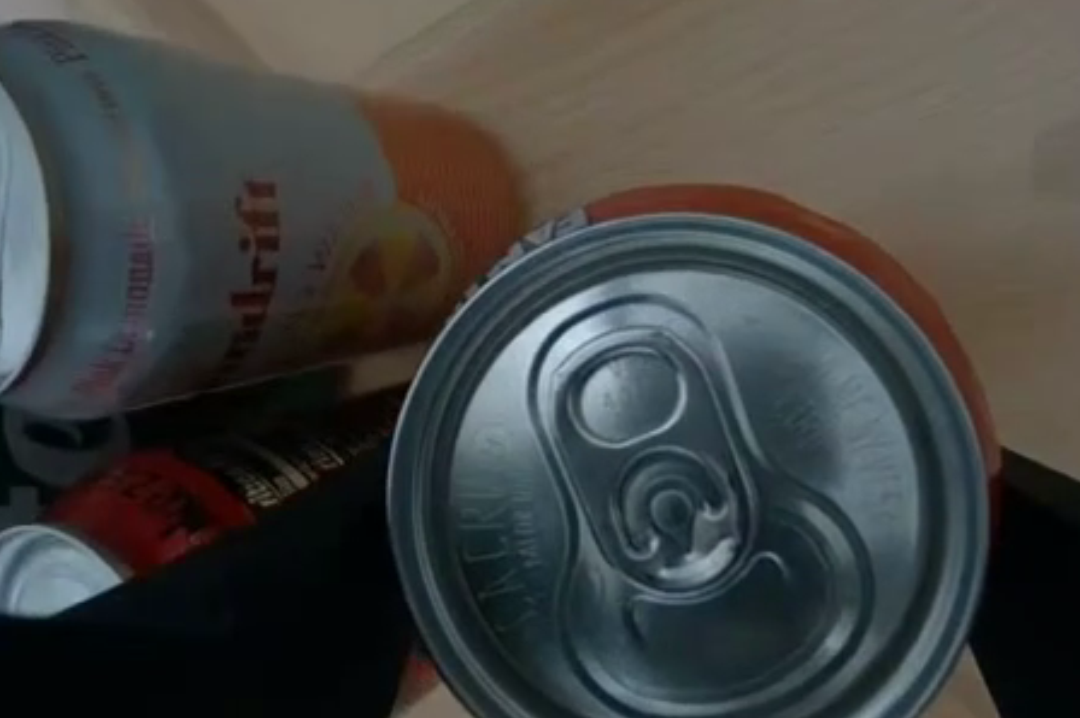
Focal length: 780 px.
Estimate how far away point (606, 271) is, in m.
0.079
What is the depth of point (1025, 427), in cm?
17.8
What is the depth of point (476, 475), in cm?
8.3
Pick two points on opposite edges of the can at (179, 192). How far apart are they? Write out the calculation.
Real size ≈ 5.9 cm
Edge pixels: (179, 51), (179, 396)
Apparent size = 396 - 51 = 345 px
